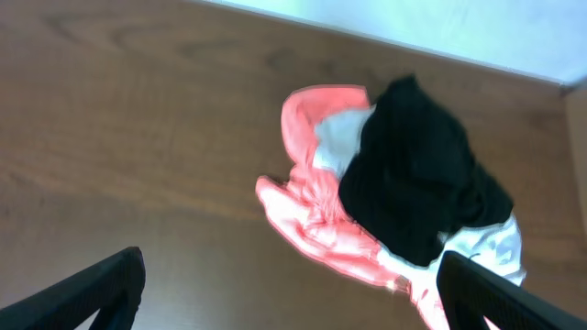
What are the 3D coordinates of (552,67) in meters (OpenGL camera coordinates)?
(0.466, 0.171, -0.525)

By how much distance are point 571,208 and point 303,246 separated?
18.19 inches

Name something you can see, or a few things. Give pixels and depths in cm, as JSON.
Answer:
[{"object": "black garment", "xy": [417, 179], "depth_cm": 36.5}]

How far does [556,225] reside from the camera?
476mm

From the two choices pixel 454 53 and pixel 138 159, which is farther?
pixel 454 53

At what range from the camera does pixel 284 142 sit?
44.3 cm

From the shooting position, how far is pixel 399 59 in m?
0.523

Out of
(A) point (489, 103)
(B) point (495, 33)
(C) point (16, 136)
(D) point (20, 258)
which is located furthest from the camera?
(A) point (489, 103)

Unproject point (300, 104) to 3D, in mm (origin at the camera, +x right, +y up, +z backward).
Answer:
(15, 90, -450)

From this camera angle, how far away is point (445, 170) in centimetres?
38.0

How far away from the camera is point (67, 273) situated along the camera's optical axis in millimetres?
357

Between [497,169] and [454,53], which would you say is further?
[454,53]

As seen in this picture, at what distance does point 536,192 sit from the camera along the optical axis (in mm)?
488

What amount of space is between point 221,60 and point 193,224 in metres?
0.255

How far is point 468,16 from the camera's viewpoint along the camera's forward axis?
0.450 metres

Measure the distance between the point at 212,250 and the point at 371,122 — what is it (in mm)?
269

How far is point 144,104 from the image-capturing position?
432 millimetres

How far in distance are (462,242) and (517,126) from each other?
283 mm
